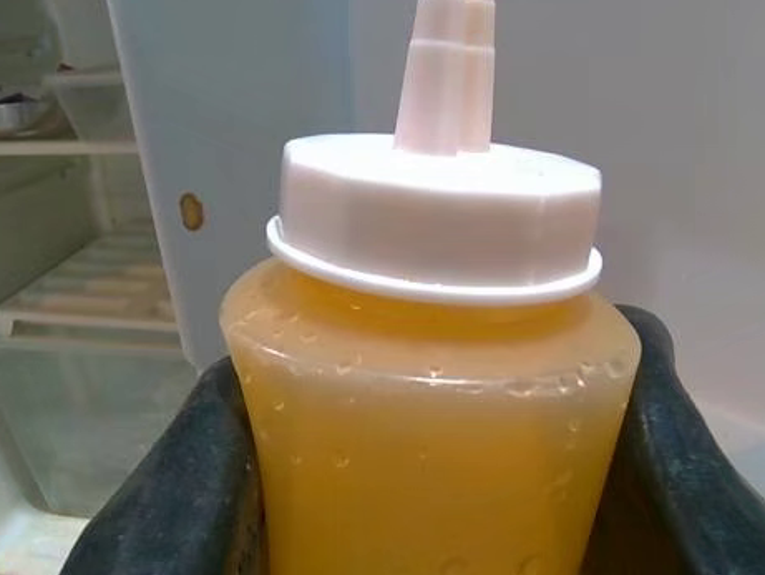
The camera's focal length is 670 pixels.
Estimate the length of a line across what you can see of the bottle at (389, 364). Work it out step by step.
Real size ≈ 4.1 cm
Edge pixels: (243, 390), (626, 323)
Apparent size = √((626 - 243)² + (390 - 323)²) = 389 px
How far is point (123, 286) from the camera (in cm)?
65.0
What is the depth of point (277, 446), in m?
0.066
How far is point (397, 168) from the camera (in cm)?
6.0
